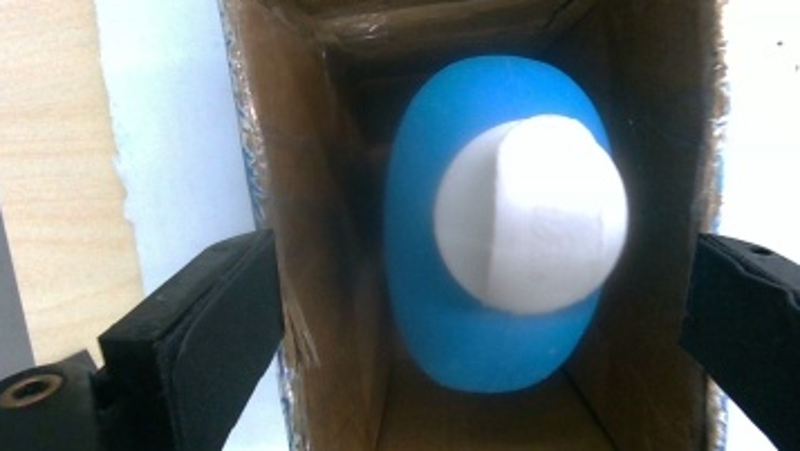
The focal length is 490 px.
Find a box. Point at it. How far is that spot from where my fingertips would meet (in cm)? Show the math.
Where the fingertips would meet: at (474, 252), depth ≈ 11.4 cm
Box: at (348, 23), depth ≈ 16.0 cm
Forward = object depth - fingertip depth = 16.0 - 11.4 = 4.6 cm
Right of the fingertips ≈ -3.8 cm
Down from the fingertips ≈ -7.2 cm
Distance = √(forward² + right² + down²) = √(4.6² + (-3.8)² + (-7.2)²) = 9.4 cm
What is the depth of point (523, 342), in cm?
10.8
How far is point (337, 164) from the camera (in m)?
0.171
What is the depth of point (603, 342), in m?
0.170
